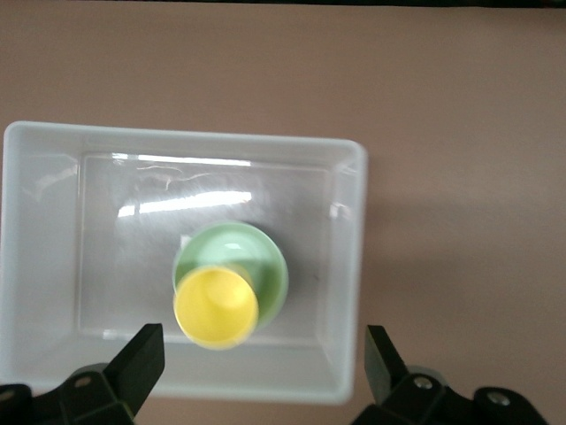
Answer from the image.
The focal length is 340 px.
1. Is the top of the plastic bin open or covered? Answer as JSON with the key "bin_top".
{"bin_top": "open"}
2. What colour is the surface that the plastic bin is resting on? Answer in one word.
Brown
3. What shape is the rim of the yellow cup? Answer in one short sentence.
The rim of the yellow cup is round.
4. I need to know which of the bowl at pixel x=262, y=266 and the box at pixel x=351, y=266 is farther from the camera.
the bowl
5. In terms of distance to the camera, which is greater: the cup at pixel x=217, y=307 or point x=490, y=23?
point x=490, y=23
